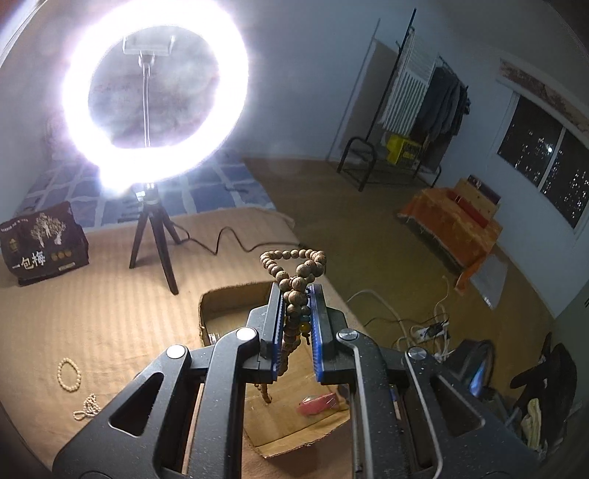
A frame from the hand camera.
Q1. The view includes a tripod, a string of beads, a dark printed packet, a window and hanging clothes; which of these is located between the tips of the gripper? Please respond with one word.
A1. Beads

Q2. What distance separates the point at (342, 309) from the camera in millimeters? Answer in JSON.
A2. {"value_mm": 459}

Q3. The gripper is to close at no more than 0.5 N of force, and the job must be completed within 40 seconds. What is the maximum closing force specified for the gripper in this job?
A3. The maximum closing force specified is 0.5 N.

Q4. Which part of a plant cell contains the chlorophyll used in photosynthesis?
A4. The chloroplast

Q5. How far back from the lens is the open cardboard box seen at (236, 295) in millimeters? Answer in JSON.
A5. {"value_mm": 359}

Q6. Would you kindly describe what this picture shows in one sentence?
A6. The picture shows a room in which a black gripper extends over a table bearing an open brown box, a dark printed packet and a bright ring light on a tripod, with clothes hanging on a rack in the background.

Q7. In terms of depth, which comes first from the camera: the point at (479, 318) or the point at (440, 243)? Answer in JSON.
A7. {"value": "point at (479, 318)"}

